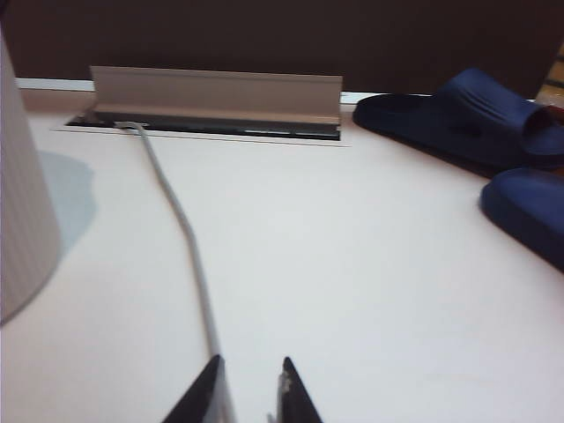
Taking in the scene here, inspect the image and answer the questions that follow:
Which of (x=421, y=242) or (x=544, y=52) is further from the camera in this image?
(x=544, y=52)

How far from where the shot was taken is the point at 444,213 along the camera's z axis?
37.6 cm

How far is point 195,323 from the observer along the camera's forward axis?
265 millimetres

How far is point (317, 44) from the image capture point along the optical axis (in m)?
0.571

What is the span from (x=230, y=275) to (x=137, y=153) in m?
0.247

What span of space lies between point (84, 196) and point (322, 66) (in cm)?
37.3

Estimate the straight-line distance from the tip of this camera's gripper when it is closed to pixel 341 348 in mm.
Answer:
166

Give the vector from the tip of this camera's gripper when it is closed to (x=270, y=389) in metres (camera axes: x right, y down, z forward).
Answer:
(0.000, 0.064, 0.130)

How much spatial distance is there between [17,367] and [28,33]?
56.9cm

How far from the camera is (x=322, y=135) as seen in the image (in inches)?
20.68

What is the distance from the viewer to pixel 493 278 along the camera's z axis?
0.304 m

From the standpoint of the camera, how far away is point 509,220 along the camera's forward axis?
1.147ft

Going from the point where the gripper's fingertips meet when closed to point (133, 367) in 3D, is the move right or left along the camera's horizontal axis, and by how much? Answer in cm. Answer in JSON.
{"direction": "left", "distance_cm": 8.2}

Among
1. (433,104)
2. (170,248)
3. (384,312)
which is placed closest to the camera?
(384,312)

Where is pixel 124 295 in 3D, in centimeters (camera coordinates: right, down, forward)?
(-11.5, 6.1, 28.5)

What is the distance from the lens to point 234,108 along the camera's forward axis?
0.601m

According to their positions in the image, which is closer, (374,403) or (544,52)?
(374,403)

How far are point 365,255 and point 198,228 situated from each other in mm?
145

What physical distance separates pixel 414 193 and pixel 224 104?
1.078ft

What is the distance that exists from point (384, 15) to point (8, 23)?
1.822 feet

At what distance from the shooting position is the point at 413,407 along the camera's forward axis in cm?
21.8

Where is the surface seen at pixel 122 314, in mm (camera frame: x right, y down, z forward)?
(-111, 70, 271)

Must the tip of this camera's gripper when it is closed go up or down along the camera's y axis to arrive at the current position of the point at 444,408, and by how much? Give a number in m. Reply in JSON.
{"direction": "down", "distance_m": 0.070}

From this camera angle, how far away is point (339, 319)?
269 mm

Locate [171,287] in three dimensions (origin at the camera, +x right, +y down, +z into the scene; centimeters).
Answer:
(-8.4, 5.6, 29.3)

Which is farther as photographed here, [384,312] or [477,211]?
[477,211]

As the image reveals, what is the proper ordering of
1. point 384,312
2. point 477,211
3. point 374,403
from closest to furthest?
point 374,403 < point 384,312 < point 477,211
